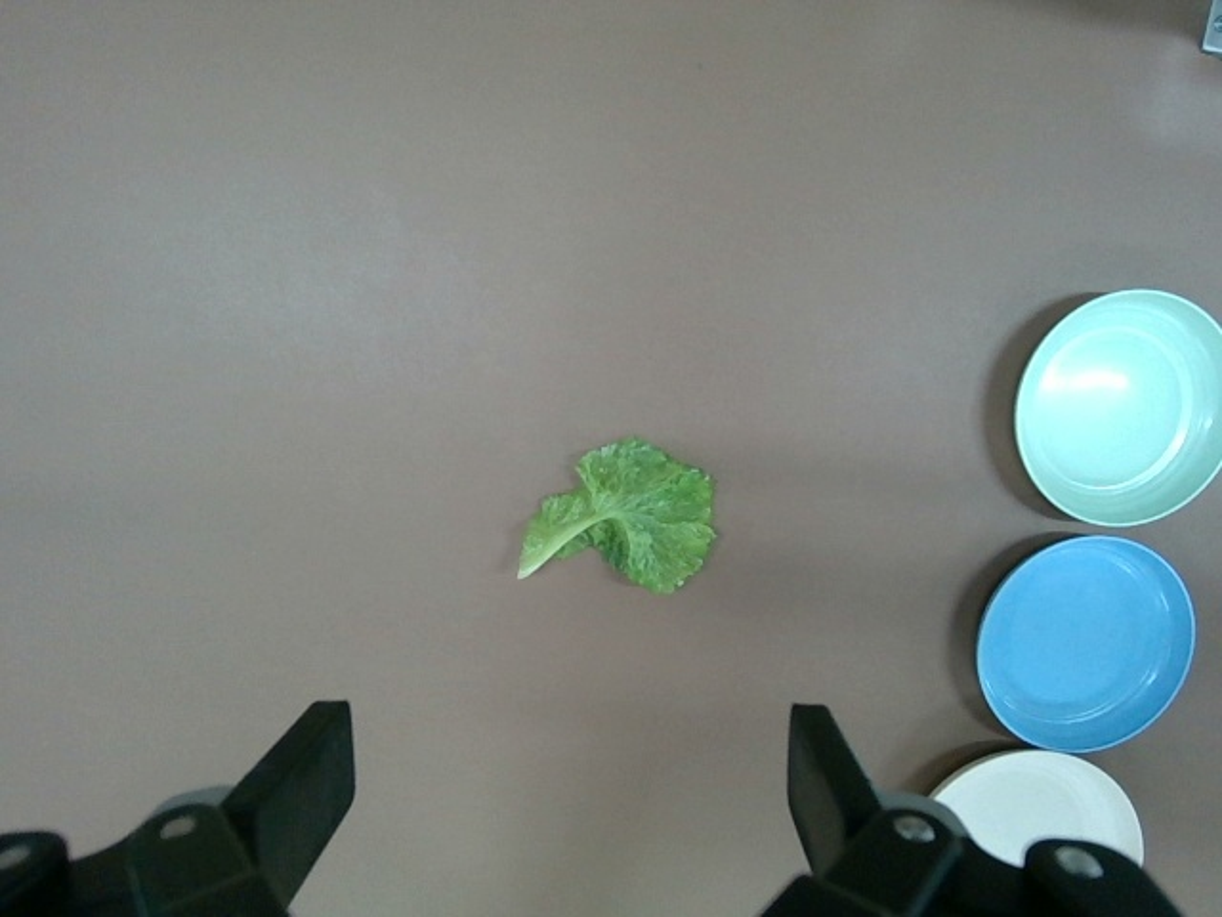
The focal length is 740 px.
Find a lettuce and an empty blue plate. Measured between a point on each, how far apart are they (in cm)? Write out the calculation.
Lettuce: at (629, 514), depth ≈ 60.6 cm
Empty blue plate: at (1085, 640), depth ≈ 66.3 cm
Difference in the image plane ≈ 43.0 cm
Depth difference = 66.3 - 60.6 = 5.7 cm
Total distance = √(difference in the image plane² + depth difference²) = √(43.0² + 5.7²) = 43.4 cm
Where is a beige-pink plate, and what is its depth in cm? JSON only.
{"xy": [1041, 803], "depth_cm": 68.0}
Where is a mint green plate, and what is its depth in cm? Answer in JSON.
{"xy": [1123, 405], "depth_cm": 63.6}
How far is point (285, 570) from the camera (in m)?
0.612
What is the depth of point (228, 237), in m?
0.574
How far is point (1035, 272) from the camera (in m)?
0.622
